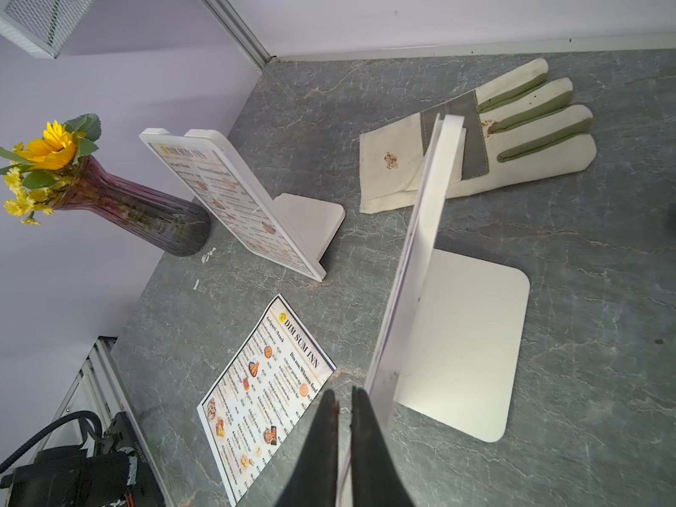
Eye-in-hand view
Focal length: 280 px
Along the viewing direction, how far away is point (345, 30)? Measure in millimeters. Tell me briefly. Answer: Point (345, 30) lies at roughly 482 millimeters from the camera.
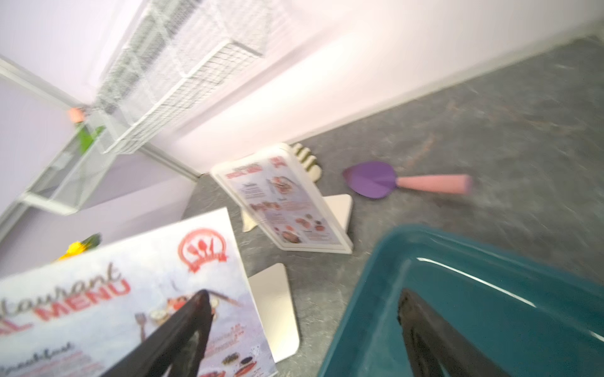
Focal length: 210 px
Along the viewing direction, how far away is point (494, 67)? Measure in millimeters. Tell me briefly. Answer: Point (494, 67) lies at roughly 379 millimeters from the camera.
